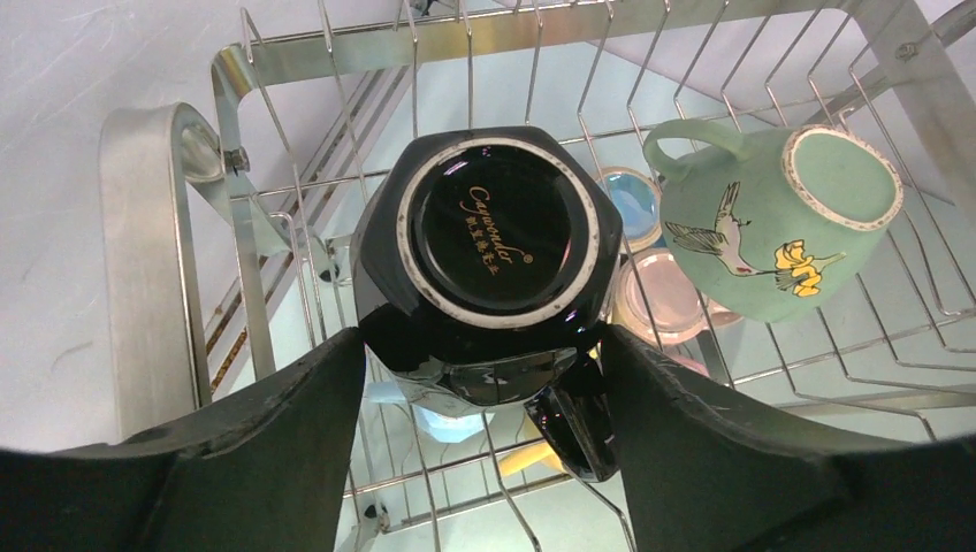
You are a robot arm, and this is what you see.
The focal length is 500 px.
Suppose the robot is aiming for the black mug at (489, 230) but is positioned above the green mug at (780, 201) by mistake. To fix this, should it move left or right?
left

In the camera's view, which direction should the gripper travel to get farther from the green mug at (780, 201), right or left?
left

